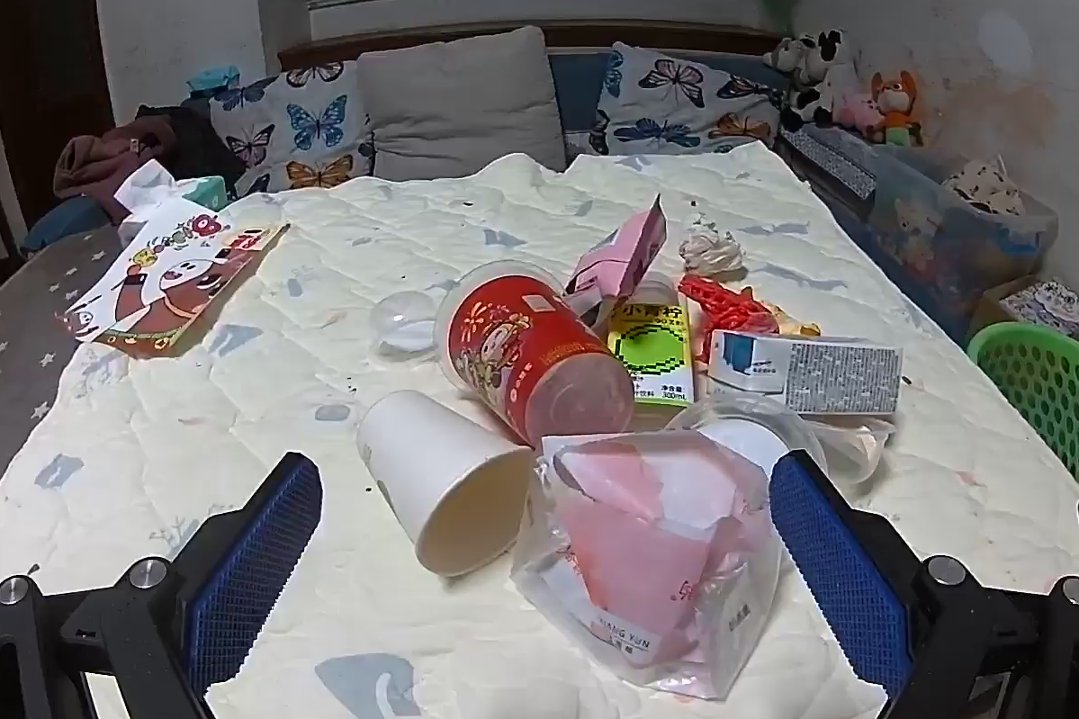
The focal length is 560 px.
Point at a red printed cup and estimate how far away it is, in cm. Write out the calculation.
Pixel: (508, 340)
Edge pixels: (486, 402), (582, 322)
Size in pixels = √((582 − 486)² + (402 − 322)²) = 125 px
Real size ≈ 6.1 cm
Distance = focal length × real size ÷ size in pixels = 560 × 6.1 ÷ 125 = 27.3 cm
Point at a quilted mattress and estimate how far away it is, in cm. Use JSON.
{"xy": [389, 689], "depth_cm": 19.1}
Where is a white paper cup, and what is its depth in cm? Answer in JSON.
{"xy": [454, 478], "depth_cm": 22.3}
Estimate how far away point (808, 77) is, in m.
1.608
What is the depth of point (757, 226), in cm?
57.8
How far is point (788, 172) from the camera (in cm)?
68.1
